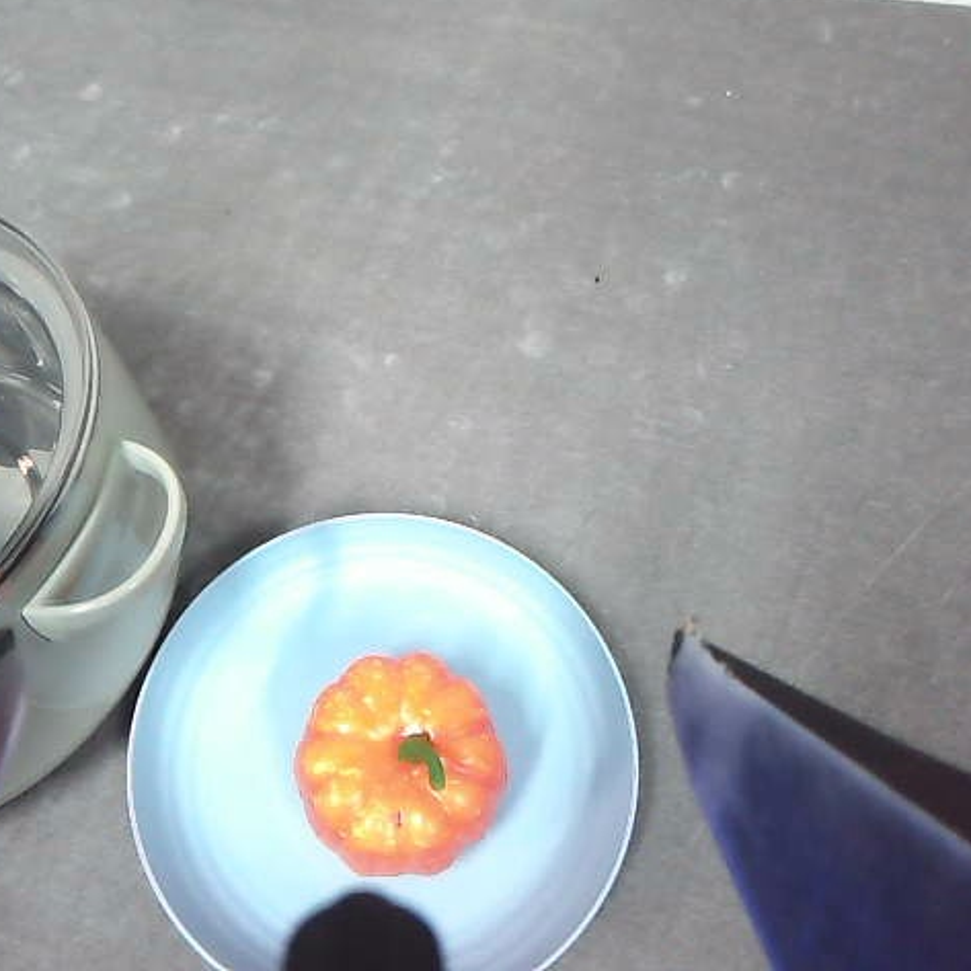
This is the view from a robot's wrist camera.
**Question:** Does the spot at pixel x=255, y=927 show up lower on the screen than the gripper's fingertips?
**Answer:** yes

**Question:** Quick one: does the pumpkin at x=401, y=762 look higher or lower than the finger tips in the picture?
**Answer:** lower

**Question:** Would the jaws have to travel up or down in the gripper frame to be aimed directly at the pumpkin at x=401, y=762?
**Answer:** down

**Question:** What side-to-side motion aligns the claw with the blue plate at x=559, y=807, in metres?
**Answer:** right by 0.083 metres

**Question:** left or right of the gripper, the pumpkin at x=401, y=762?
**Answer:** right

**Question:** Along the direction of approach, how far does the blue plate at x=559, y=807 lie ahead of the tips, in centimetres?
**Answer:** 17.8 centimetres

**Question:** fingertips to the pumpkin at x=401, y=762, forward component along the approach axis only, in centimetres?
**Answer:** 15.2 centimetres

